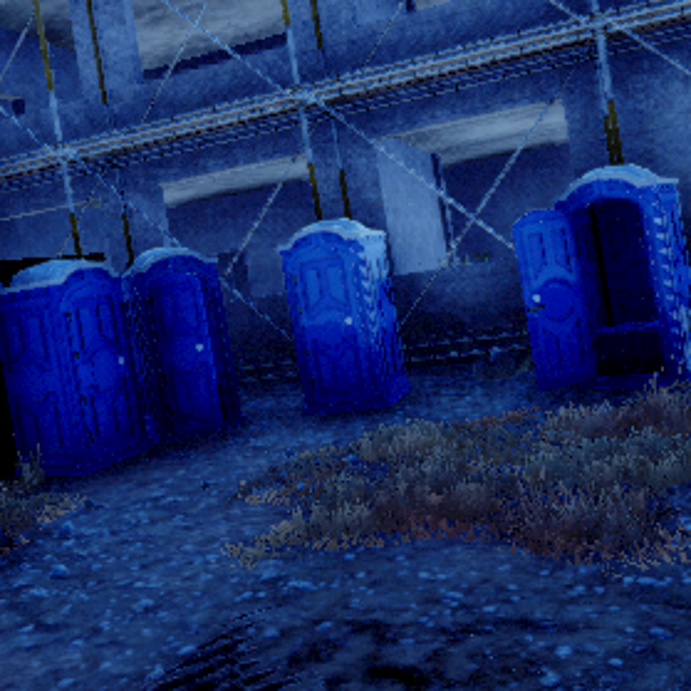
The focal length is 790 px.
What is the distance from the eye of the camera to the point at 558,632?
392 cm

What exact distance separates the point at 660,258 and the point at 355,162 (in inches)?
218

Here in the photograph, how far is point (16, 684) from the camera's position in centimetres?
422

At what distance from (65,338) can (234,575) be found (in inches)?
180

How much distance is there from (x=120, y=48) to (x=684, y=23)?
29.7 ft

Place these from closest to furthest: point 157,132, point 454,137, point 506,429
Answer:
point 506,429 < point 157,132 < point 454,137

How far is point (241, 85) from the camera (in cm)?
1284

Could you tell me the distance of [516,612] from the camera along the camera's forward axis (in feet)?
13.7

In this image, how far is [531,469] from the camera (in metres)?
6.09

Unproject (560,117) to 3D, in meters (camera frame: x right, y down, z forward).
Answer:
(4.66, -5.03, 17.09)

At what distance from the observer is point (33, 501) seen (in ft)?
25.5

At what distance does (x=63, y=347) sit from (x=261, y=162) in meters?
5.47

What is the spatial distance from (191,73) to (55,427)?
6.93 meters

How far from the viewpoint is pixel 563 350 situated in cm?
883

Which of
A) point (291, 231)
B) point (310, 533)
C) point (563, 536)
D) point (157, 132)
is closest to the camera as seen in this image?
point (563, 536)

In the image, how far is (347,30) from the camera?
1222 cm

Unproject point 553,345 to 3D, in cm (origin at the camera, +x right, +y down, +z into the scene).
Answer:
(226, -4, 881)

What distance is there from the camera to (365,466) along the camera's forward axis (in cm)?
723

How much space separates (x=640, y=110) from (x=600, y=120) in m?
0.55

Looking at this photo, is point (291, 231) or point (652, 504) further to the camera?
point (291, 231)

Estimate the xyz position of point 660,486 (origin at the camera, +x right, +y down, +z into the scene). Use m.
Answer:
(2.12, 0.93, 5.59)

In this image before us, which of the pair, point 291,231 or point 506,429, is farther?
point 291,231
